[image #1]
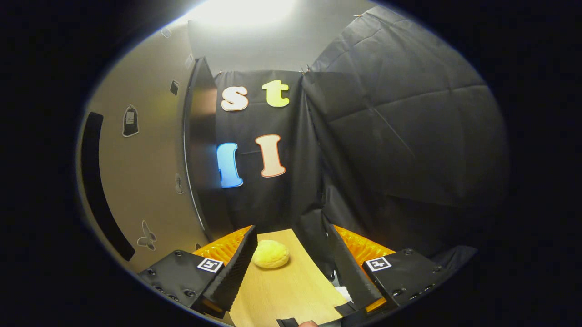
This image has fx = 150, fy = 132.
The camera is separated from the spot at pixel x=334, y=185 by 0.924 m.
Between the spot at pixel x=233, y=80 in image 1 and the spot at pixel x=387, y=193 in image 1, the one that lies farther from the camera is the spot at pixel x=233, y=80 in image 1.
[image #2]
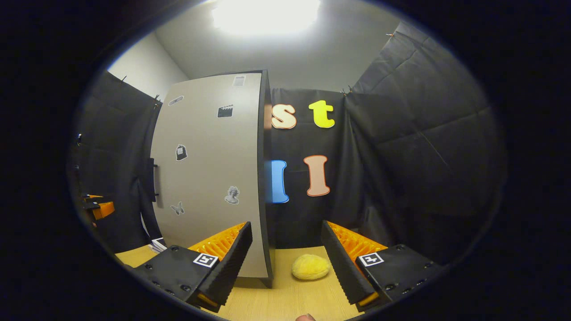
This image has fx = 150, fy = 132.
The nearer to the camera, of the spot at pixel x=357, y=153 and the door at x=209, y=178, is the door at x=209, y=178.
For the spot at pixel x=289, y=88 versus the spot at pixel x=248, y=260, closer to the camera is the spot at pixel x=248, y=260.
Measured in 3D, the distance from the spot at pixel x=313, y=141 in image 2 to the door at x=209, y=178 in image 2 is 0.835 m.
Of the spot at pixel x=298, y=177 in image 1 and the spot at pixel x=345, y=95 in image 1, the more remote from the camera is the spot at pixel x=298, y=177 in image 1.
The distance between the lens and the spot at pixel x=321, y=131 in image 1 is 0.898 m.
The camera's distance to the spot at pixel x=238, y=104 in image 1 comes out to 0.897 m.
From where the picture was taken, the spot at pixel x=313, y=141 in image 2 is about 1.041 m away.
